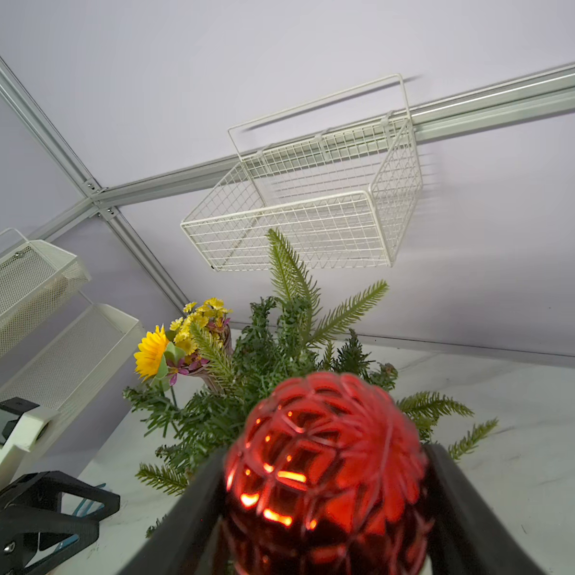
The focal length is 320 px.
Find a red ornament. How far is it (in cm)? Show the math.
Location: (326, 460)
Edge pixels: (224, 473), (424, 473)
Size in the image = 424 - 224 = 200 px
True size ≈ 4.6 cm
Distance = focal length × true size / size in the image = 320 × 4.6 / 200 = 7.4 cm
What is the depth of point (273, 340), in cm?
22.3
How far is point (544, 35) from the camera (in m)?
0.288
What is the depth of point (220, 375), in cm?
31.5
